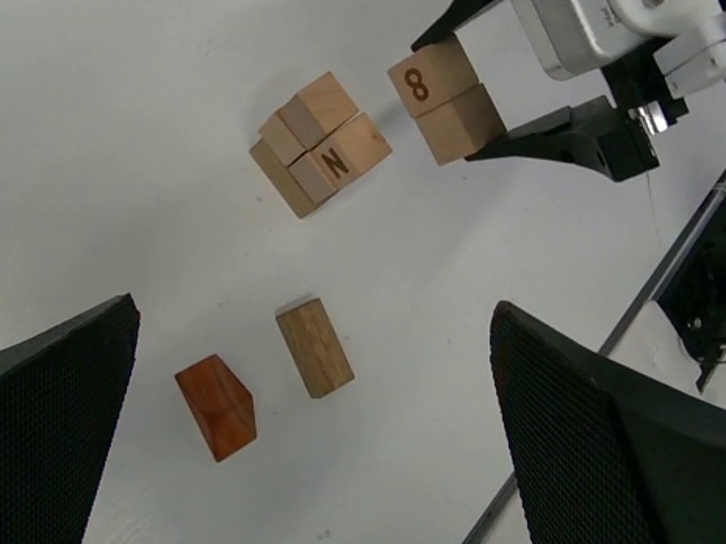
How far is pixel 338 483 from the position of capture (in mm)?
409

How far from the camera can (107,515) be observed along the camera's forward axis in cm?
33.8

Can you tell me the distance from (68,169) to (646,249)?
0.525m

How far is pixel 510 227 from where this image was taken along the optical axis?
527 mm

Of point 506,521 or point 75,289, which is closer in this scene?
point 75,289

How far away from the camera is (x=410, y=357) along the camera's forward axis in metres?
0.454

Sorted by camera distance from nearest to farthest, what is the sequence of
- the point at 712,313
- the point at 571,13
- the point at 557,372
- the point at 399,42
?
the point at 557,372 < the point at 571,13 < the point at 399,42 < the point at 712,313

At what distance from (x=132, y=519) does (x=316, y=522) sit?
11.5 centimetres

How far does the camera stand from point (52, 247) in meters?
0.346

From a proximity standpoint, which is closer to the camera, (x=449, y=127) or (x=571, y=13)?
(x=571, y=13)

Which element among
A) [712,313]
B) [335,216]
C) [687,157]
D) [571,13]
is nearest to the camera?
[571,13]

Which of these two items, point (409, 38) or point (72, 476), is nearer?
point (72, 476)

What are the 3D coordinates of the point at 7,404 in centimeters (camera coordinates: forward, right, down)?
(9.0, -5.4, 2.0)

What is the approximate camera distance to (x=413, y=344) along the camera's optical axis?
45.7 centimetres

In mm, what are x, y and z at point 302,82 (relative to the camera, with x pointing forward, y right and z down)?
(449, -45, -142)

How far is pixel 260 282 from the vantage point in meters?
0.406

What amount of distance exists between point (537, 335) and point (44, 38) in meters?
0.372

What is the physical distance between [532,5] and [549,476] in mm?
131

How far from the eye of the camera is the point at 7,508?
0.091 m

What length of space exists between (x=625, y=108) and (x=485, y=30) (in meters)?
0.375

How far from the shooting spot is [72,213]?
1.163 ft

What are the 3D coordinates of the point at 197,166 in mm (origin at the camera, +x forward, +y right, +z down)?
(398, -110, -70)

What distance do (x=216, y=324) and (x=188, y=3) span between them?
0.226 metres
